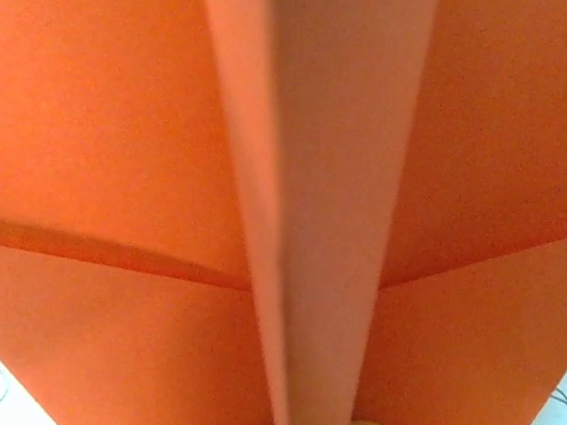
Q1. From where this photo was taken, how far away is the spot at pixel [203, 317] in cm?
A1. 7.0

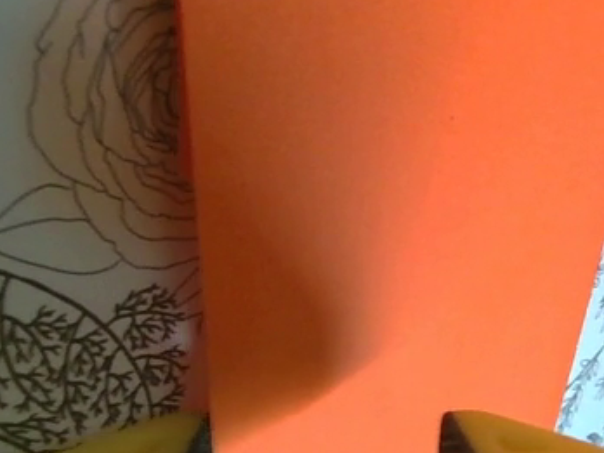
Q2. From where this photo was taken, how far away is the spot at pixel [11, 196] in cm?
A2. 6.8

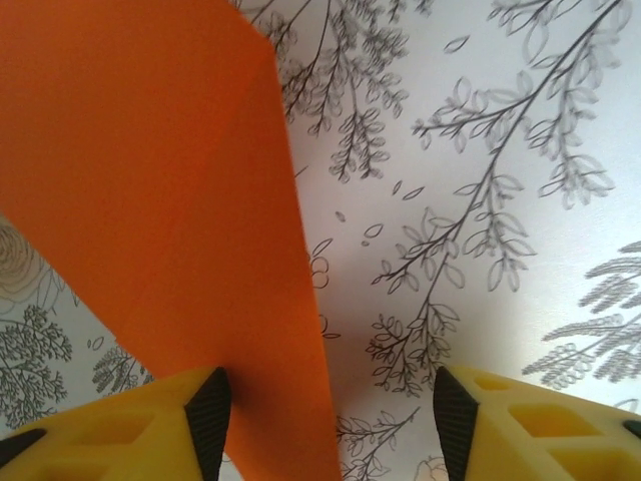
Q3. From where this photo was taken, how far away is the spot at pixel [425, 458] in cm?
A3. 10.9

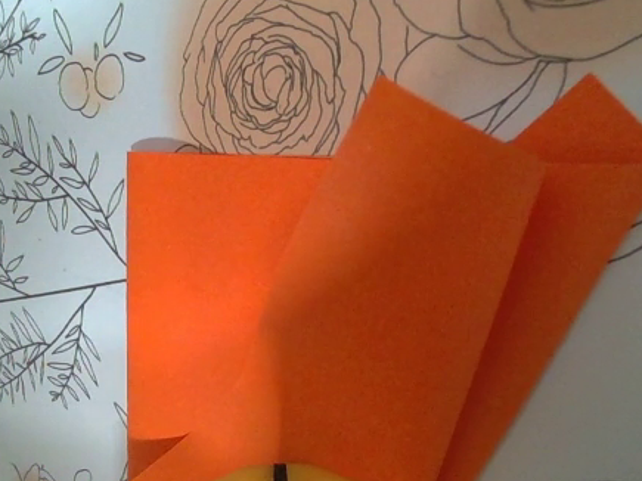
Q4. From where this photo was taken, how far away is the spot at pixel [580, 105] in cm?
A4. 6.7

